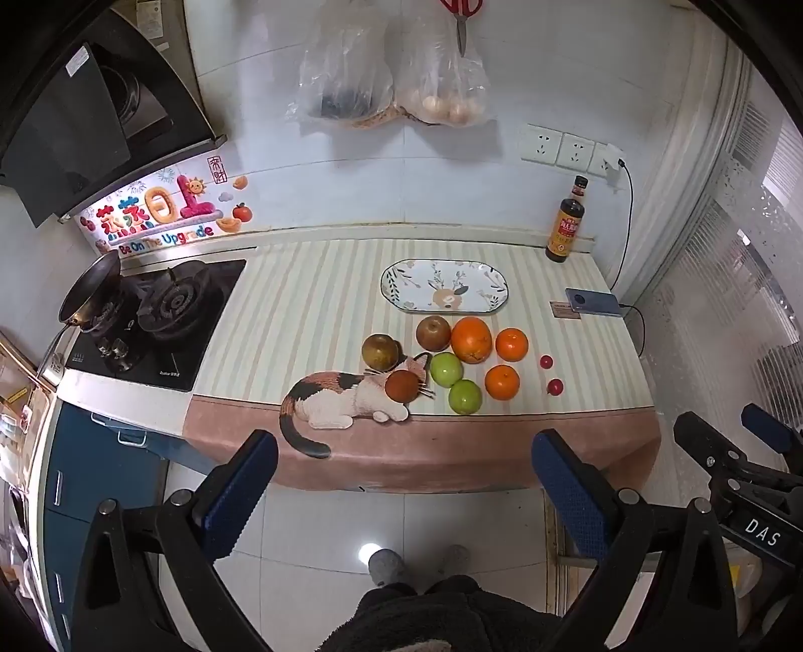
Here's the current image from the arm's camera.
### Judging by the image, how wide do you think the brown-green fruit @ [380, 349] is? Answer in inches.
about 2.6 inches

### When you look at this picture and think about how far things are from the camera, which would you say is nearer, the phone or the brown-green fruit @ [380, 349]?
the brown-green fruit

### What's the distance from my viewpoint to the smaller orange @ [503, 383]? Answer in inches.
about 19.8 inches

